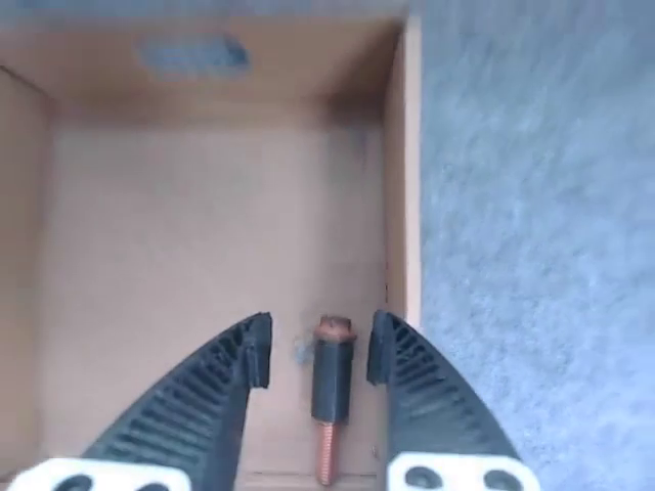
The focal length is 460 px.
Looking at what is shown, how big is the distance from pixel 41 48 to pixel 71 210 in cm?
8.4

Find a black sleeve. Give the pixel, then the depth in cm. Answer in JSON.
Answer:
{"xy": [331, 385], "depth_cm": 21.1}

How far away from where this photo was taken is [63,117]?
0.243m

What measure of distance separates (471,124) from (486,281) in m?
0.079

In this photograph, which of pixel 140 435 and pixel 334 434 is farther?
pixel 334 434

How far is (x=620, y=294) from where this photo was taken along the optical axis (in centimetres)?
21.9

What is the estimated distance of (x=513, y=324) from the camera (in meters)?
0.221

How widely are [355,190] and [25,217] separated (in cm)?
16.1

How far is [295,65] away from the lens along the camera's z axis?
0.640ft

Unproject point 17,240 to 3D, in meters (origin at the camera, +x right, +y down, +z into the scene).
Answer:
(-0.150, -0.002, 0.219)

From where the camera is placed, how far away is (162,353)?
236mm

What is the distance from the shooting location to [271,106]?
235 mm

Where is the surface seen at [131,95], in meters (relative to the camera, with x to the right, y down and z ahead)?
(-0.100, -0.074, 0.229)

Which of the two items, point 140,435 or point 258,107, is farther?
point 258,107

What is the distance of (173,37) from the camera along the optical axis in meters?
0.182

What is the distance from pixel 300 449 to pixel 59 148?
0.198 metres

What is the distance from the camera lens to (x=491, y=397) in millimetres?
219
